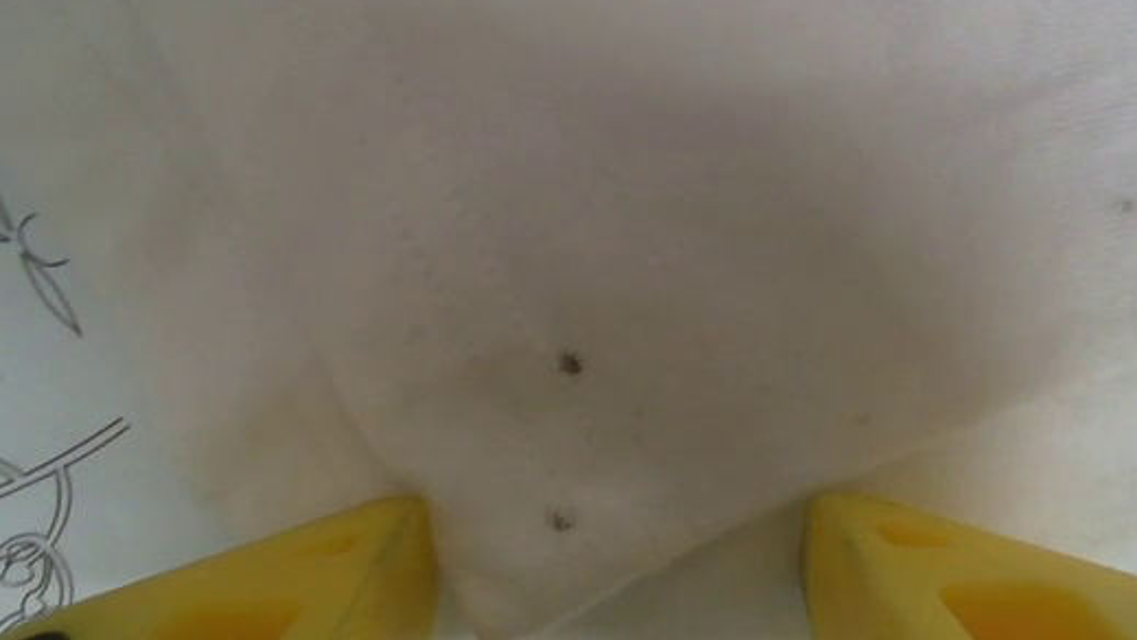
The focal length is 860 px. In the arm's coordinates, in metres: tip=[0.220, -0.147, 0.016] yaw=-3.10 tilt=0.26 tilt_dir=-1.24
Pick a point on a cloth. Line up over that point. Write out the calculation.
Cloth: at (588, 121)
Where the gripper would land: (620, 524)
Offset right in the picture ~ -0.003 m
Offset up in the picture ~ 0.045 m
Picture right, in the arm's axes = (cos(yaw), sin(yaw)) = (cos(-3.10), sin(-3.10)) = (-0.999, -0.042)
Picture up, in the arm's axes = (-sin(yaw), cos(yaw)) = (0.042, -0.999)
Move = offset right * picture right + offset up * picture up = -0.003 * (-0.999, -0.042) + 0.045 * (0.042, -0.999) = (0.005, -0.045) m
New position = tip + move = (0.220, -0.147) + (0.005, -0.045) = (0.225, -0.192) m
Distance to move = sqrt(0.005**2 + (-0.045)**2) = 0.045 m
Lined up before moving (within 0.02 m)? 0.045 >= 0.02, so no
